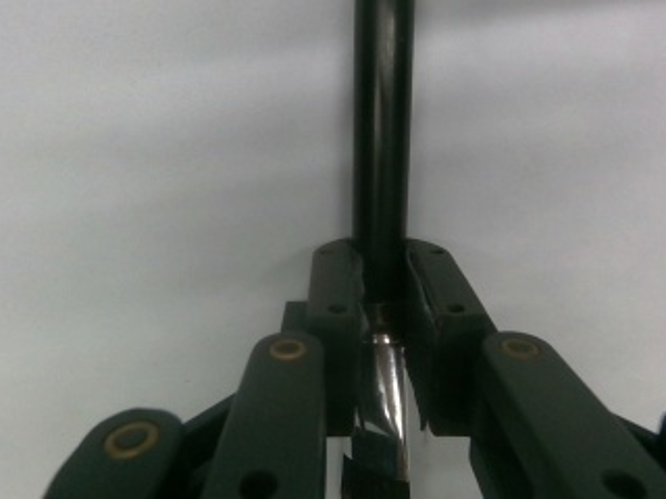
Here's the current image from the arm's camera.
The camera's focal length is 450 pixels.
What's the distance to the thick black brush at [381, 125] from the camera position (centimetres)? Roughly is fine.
8

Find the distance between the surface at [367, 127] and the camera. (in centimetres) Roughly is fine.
8

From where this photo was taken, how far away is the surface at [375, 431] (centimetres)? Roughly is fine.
9

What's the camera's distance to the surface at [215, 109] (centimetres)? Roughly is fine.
10

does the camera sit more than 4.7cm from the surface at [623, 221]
Yes.

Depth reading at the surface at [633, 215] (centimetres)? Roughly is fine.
11

